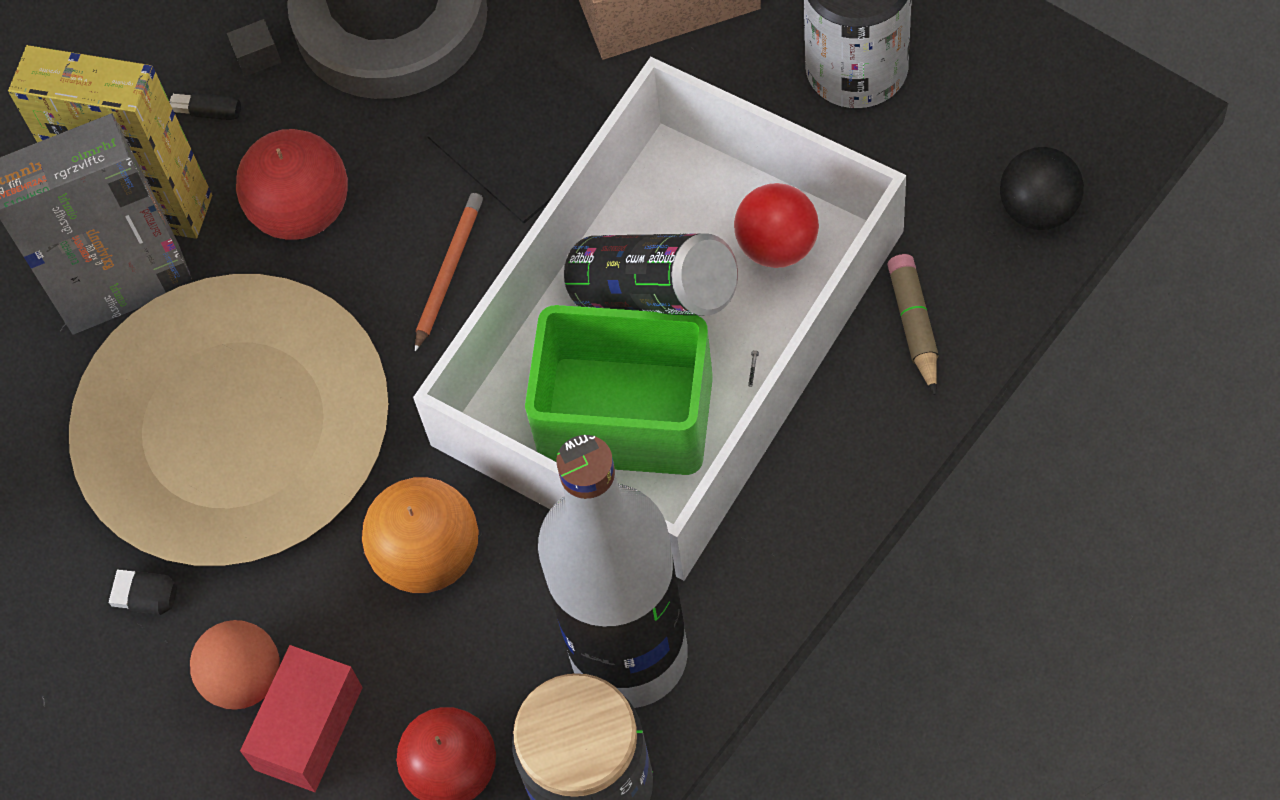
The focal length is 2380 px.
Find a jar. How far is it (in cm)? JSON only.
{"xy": [581, 742], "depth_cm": 139.9}
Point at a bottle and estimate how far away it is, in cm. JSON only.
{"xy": [612, 577], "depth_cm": 134.2}
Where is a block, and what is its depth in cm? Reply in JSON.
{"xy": [302, 718], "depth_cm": 149.3}
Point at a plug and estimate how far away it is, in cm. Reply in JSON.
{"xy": [143, 592], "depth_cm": 156.4}
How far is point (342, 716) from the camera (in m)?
1.520
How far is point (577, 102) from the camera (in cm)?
172.1
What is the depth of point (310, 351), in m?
1.644
